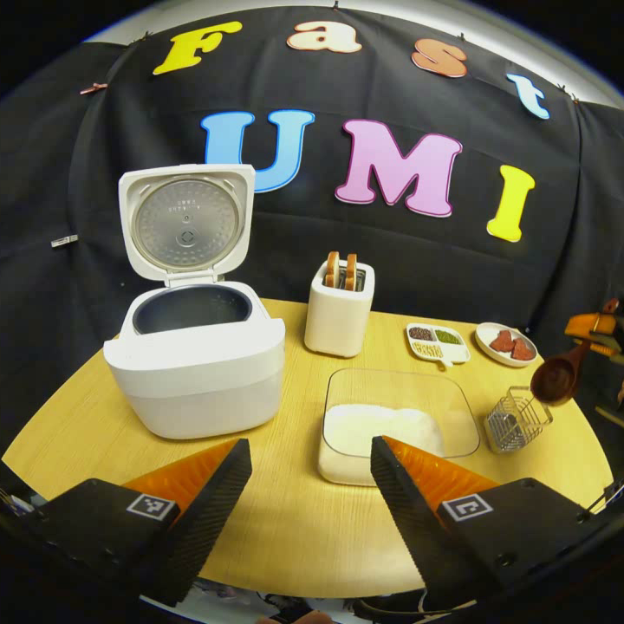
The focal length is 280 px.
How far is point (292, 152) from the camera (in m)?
0.634
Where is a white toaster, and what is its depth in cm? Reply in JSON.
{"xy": [341, 308], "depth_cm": 51.7}
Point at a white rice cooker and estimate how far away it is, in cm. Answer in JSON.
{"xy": [194, 369], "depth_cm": 27.3}
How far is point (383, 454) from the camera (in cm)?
12.3
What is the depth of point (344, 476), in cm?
29.8
